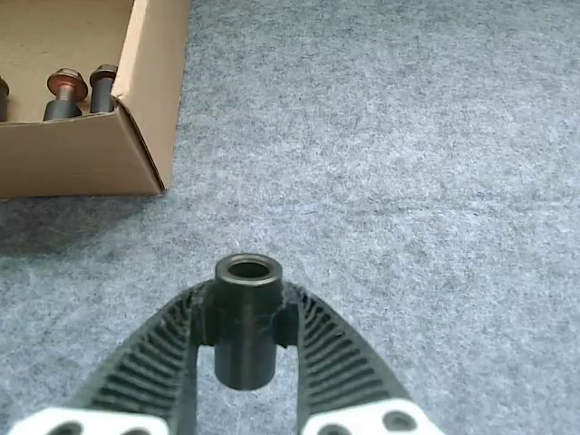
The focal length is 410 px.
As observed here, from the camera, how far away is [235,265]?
0.383 feet

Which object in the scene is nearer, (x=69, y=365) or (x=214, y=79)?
(x=69, y=365)

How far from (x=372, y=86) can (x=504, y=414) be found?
170mm

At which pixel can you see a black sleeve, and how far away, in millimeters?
[246,348], 110 millimeters

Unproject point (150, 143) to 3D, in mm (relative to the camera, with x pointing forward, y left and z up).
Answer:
(176, 57, 28)

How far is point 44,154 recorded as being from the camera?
0.17 meters

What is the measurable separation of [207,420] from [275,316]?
2.71 inches

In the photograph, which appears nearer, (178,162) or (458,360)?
(458,360)

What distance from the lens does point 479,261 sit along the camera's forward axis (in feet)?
0.60

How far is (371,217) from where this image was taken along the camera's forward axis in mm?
193

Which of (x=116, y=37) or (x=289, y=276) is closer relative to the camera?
(x=289, y=276)

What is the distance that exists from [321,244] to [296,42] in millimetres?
137

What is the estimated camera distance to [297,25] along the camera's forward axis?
262 mm

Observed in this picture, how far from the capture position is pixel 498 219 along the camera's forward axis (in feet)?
0.63

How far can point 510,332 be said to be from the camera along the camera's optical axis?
0.548ft

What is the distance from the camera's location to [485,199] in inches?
7.78

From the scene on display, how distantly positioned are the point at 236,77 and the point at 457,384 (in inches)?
7.48

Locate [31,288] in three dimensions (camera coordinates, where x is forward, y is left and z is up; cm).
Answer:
(17.7, 10.8, -3.4)
